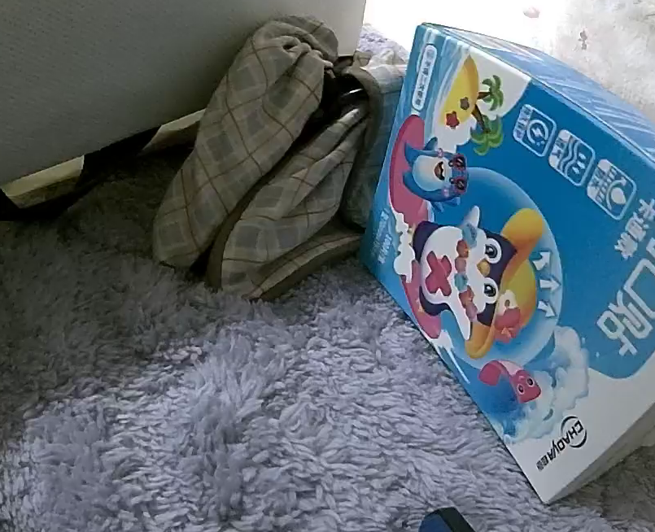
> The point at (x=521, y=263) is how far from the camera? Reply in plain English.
The point at (x=521, y=263) is at a depth of 126 mm.
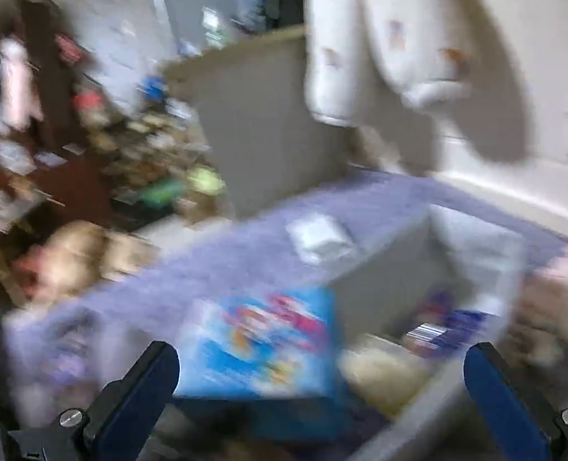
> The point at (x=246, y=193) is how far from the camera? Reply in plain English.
The point at (x=246, y=193) is at a depth of 758 mm.
